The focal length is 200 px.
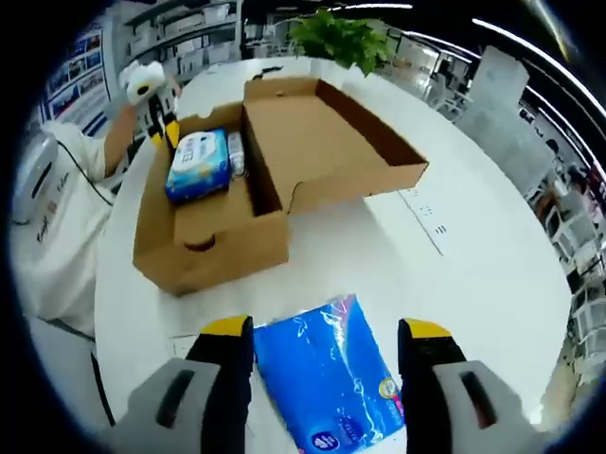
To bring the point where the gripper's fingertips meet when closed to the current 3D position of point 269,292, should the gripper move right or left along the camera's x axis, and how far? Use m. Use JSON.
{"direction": "left", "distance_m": 0.067}

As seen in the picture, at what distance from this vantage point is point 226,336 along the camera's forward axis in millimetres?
78

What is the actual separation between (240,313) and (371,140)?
27.8 centimetres

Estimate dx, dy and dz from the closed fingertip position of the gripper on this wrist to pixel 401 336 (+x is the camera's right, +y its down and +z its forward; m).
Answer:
(0.034, 0.003, -0.035)

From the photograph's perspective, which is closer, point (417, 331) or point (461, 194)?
point (417, 331)

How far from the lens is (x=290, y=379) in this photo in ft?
0.38

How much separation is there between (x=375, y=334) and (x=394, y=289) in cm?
6.2

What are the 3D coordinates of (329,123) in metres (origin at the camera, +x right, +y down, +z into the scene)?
(0.017, -0.167, 0.275)

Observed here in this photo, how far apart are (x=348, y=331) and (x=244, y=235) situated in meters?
0.12

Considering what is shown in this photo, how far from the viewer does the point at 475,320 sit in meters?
0.21

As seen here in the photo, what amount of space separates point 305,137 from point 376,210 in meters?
0.15

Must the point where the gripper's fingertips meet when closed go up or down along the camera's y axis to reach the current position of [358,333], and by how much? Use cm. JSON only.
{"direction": "down", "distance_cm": 2.5}

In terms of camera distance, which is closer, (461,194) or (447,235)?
(447,235)

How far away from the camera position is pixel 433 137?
19.90 inches

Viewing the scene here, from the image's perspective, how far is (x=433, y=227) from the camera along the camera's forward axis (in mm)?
293

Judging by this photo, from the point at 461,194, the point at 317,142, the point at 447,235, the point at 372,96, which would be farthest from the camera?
the point at 372,96

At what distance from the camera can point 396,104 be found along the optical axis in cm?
64.1

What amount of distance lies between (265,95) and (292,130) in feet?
0.51

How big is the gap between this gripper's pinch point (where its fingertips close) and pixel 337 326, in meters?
0.02

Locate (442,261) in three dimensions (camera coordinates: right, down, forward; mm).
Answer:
(186, 45, 258)

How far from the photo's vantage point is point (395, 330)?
0.656 ft

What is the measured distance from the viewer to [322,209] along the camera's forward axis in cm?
28.7

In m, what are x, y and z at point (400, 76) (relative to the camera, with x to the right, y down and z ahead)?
(1.856, -3.571, 3.265)

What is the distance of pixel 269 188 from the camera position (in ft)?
0.65

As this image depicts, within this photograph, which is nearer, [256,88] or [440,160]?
[256,88]

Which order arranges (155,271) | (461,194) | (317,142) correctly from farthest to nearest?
(461,194), (317,142), (155,271)

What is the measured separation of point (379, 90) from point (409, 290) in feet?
3.03
